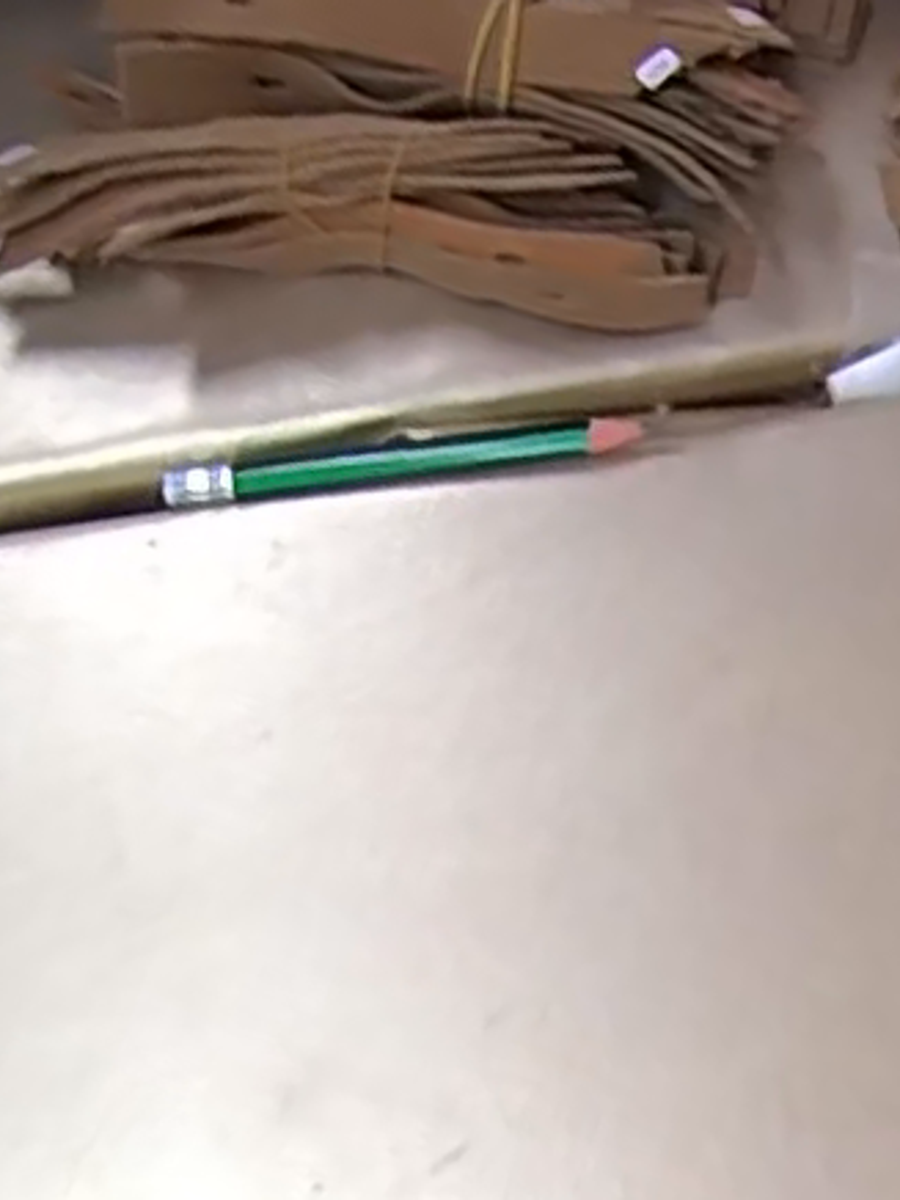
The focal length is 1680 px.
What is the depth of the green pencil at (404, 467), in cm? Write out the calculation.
Opposite edges: (161, 491), (646, 434)
Real size parallel to the image plane: about 10.0 cm
Size in the image = sqrt((646 - 161)^2 + (491 - 434)^2) = 488 px
Distance = focal length * real size / size in the image = 1680 * 10.0 / 488 = 34.4 cm
